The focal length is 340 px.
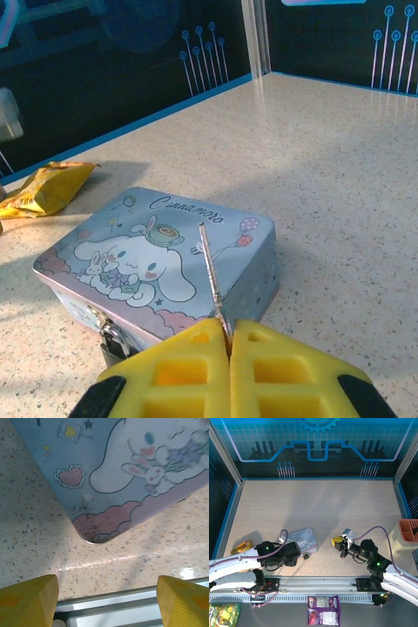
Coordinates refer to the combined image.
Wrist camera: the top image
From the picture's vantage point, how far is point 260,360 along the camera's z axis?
2.75 inches

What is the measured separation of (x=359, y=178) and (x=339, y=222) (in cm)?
8.9

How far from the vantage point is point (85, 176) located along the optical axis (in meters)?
0.536

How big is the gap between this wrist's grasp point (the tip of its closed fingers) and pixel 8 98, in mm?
200

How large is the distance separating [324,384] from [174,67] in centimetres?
81.4

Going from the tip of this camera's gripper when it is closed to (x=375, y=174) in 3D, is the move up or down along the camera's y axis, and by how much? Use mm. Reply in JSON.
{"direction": "up", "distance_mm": 79}

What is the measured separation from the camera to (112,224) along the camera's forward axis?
12.44 inches

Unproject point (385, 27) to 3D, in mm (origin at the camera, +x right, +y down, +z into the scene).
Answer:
(321, -329, 600)

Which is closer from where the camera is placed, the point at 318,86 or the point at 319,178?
the point at 319,178

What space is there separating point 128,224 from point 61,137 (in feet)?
1.605

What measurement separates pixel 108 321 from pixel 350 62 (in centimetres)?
69.1

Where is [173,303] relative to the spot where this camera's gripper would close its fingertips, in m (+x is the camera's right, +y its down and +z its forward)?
(-0.029, 0.027, 0.133)

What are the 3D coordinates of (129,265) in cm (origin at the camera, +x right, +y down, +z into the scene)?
(-6.1, 4.3, 26.6)

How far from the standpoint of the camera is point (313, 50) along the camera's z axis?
29.75 inches

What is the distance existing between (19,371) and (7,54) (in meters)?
0.547

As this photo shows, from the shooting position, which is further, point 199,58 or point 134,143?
point 199,58

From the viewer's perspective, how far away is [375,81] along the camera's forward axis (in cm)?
66.3

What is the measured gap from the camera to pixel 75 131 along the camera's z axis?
2.371 ft

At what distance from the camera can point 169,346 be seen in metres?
0.076

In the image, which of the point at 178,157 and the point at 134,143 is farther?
the point at 134,143

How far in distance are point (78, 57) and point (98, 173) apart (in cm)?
25.6

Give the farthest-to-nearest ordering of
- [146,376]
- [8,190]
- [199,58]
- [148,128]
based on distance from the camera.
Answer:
[199,58] > [148,128] > [8,190] > [146,376]

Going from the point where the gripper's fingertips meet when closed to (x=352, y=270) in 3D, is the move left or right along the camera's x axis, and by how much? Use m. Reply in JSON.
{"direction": "right", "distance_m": 0.127}

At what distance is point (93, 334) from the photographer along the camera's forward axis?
0.314m

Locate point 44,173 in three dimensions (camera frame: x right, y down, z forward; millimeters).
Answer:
(-246, -54, 519)

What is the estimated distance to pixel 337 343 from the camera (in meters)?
0.256

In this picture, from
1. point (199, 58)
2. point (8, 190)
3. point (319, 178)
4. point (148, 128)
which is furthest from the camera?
point (199, 58)
